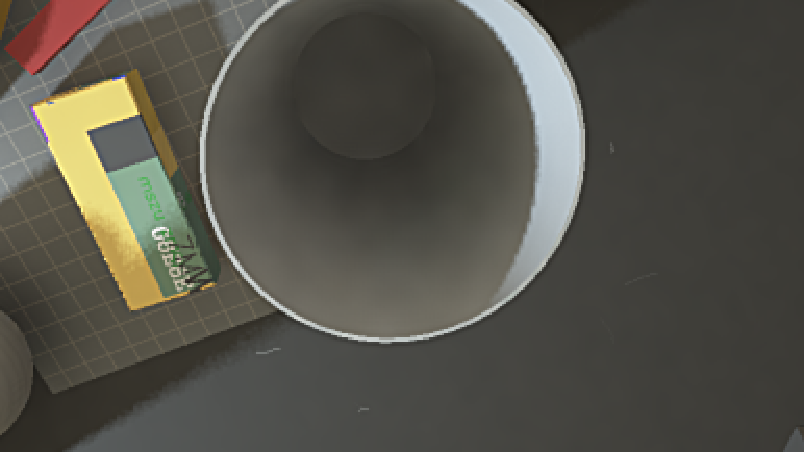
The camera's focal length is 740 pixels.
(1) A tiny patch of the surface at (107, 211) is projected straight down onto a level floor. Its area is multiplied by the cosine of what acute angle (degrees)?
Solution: approx. 0°
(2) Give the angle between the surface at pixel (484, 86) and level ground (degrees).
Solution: approx. 82°
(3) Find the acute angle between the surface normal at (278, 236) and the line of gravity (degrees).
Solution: approx. 82°
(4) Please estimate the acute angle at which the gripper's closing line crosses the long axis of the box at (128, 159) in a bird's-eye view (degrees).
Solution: approx. 73°
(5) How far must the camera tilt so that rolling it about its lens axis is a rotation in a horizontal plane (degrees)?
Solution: approx. 20°
